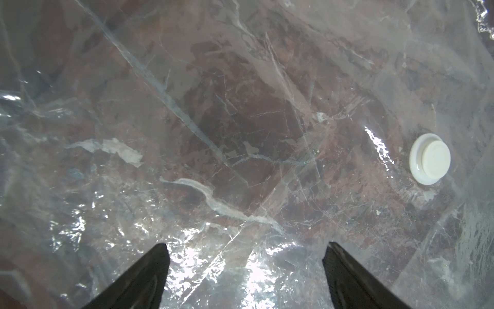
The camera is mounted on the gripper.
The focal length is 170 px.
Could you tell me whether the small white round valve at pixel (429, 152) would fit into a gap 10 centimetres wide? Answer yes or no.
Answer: yes
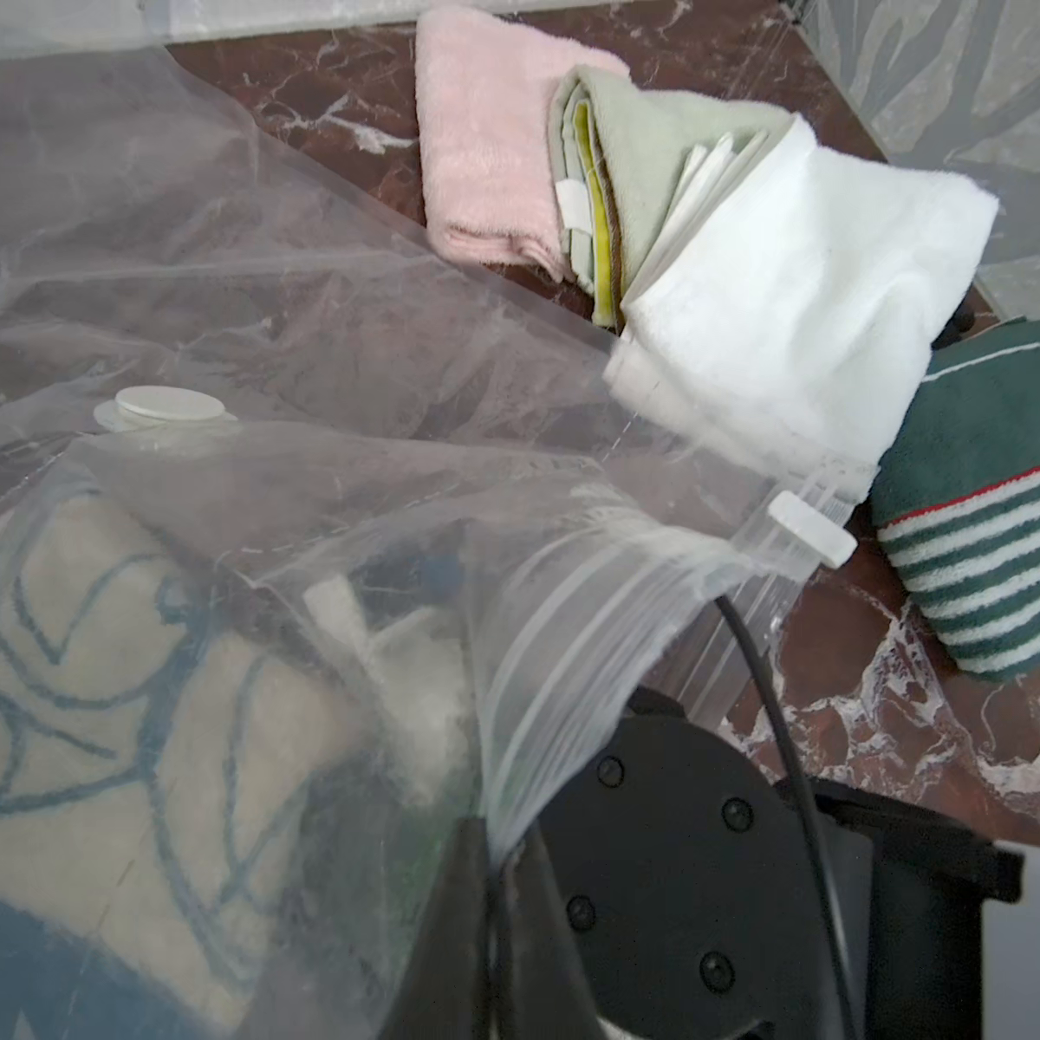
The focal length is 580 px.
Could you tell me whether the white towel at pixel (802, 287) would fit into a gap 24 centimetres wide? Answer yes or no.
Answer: yes
